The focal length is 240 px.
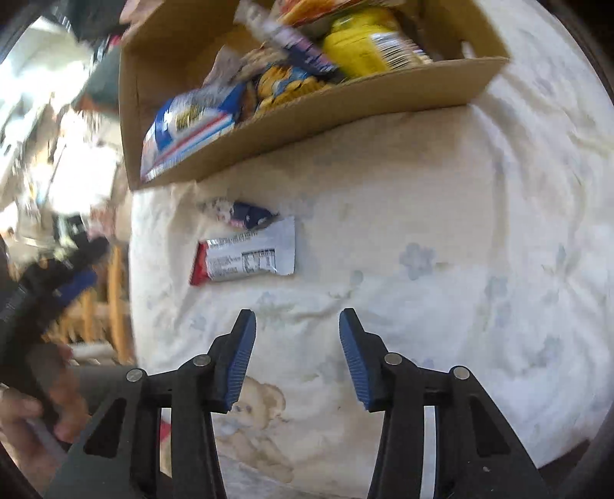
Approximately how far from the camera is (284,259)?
182 mm

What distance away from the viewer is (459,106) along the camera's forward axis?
4.79 inches

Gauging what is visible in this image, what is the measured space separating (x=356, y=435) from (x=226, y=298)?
158 millimetres

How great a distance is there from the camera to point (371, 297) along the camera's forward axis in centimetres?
14.4

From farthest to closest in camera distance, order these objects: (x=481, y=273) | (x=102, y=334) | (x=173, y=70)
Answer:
1. (x=102, y=334)
2. (x=173, y=70)
3. (x=481, y=273)

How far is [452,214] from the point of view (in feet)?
0.407

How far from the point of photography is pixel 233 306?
0.199 meters

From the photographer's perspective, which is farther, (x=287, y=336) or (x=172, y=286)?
(x=172, y=286)

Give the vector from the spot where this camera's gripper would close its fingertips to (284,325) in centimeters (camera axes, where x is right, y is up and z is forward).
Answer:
(-1.1, -1.6, 4.3)

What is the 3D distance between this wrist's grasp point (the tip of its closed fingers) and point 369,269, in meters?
0.057

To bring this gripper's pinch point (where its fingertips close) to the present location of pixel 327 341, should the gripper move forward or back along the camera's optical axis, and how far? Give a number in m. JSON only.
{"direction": "forward", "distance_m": 0.024}

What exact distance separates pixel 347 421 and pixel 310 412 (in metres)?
0.029

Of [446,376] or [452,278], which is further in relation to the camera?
[452,278]

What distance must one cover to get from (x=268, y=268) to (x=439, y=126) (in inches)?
6.84

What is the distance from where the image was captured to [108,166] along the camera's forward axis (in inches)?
75.05

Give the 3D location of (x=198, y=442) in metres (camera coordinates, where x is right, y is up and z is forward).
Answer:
(-0.024, -0.045, 0.040)

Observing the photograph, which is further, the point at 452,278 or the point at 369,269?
the point at 369,269

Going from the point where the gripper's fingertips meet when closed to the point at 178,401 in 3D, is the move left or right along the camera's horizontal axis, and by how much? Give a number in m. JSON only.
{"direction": "left", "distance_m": 0.035}

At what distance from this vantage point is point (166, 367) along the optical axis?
239mm

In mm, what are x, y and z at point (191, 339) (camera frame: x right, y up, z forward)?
(-112, -88, 222)

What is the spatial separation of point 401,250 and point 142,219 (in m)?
0.368

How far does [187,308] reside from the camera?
0.232m

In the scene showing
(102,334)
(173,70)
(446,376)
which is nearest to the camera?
(446,376)

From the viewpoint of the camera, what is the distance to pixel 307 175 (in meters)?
0.181

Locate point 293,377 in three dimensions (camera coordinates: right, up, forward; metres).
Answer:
(-0.003, -0.090, 0.160)

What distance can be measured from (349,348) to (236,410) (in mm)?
156

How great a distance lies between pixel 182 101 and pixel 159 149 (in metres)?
0.045
